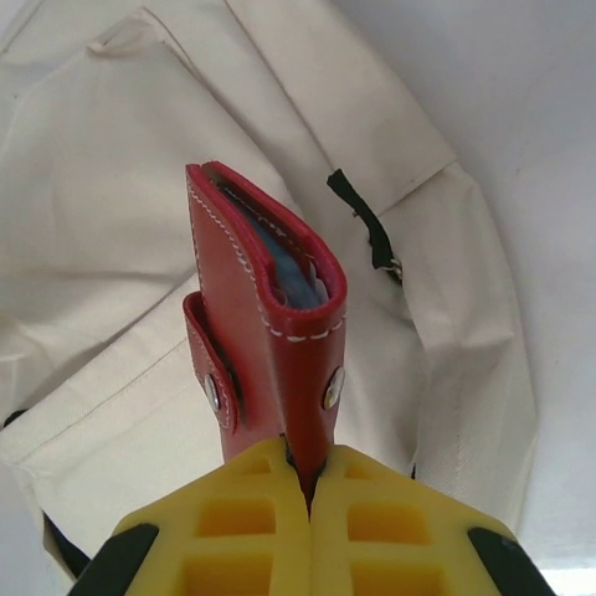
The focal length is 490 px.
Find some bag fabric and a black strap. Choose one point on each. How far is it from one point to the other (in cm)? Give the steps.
Bag fabric: at (57, 260), depth ≈ 26.3 cm
Black strap: at (384, 260), depth ≈ 22.0 cm
Gap in the image plane ≈ 17.0 cm
Depth gap = 26.3 - 22.0 = 4.3 cm
Straight-line distance = sqrt(gap in the image plane^2 + depth gap^2) = sqrt(17.0^2 + 4.3^2) = 17.5 cm
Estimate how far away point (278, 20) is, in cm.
22.9
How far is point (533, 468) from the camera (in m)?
0.218
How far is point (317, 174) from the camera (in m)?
0.226
